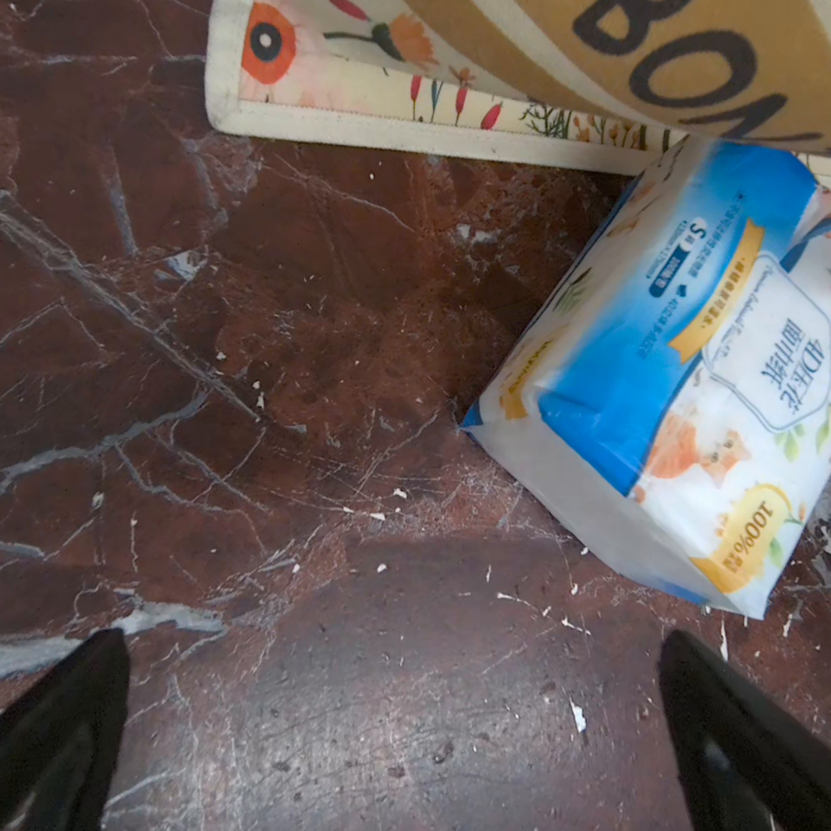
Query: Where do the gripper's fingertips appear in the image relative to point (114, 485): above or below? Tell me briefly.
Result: In the image, the gripper's fingertips are below point (114, 485).
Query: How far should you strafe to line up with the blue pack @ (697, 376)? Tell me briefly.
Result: Approximately 8.6 cm right.
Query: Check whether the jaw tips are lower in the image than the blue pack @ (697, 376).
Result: Yes.
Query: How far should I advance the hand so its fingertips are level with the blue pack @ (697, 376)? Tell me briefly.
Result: 7.0 cm or so.
